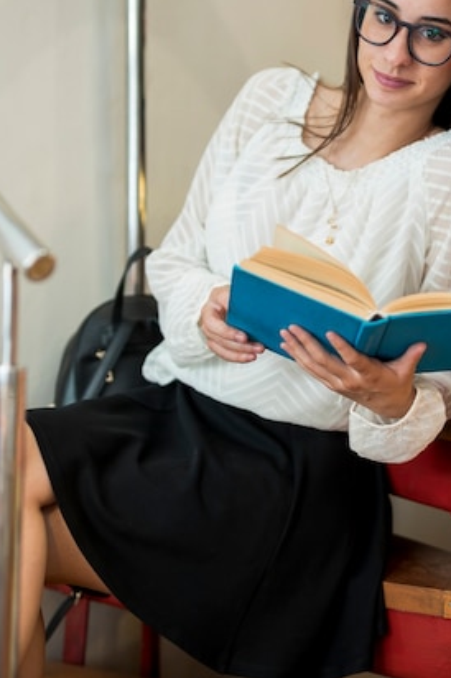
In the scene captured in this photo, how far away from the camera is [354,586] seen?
5.80 feet

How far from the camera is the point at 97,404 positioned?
70.9 inches

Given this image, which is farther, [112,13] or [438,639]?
[112,13]

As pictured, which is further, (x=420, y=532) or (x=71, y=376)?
(x=420, y=532)

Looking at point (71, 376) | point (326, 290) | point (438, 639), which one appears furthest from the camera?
point (71, 376)

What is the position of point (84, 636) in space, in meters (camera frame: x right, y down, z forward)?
(-0.25, 0.54, 2.28)

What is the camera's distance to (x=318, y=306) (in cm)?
137

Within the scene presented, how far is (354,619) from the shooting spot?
1.76 m

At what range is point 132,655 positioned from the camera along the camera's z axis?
2.44 meters

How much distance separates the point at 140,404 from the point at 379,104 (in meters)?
0.56

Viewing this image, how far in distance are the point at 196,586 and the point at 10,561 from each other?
60cm

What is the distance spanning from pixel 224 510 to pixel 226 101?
3.65 ft

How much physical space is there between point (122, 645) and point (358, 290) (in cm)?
126

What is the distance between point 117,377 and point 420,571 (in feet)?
1.91

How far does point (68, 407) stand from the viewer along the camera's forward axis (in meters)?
1.76

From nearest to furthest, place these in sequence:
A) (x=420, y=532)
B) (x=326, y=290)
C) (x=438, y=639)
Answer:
(x=326, y=290) < (x=438, y=639) < (x=420, y=532)

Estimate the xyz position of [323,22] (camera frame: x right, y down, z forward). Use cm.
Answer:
(22, -71, 274)

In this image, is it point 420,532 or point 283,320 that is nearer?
point 283,320

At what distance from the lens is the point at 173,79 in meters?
2.40

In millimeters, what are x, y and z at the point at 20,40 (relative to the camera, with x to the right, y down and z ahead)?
(-344, -501, 2069)

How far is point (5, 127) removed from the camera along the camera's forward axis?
2.06 m

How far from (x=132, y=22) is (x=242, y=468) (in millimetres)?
901

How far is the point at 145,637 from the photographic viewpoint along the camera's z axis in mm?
2330
